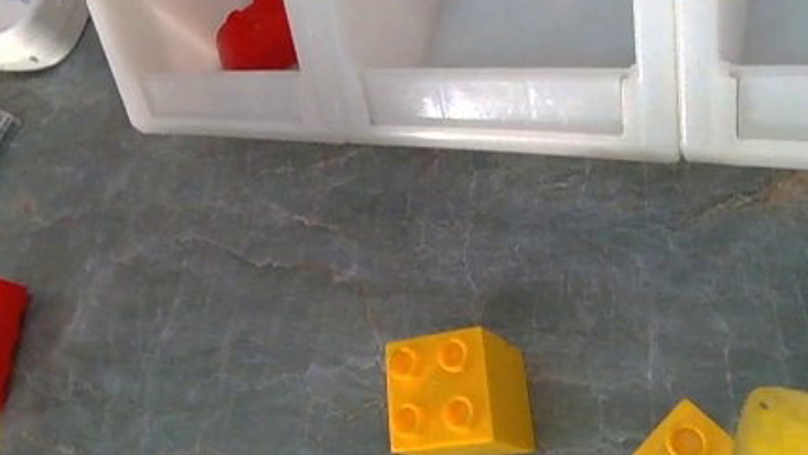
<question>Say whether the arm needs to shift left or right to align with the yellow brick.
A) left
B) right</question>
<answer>B</answer>
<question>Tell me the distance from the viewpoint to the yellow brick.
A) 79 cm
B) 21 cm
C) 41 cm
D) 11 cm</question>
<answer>B</answer>
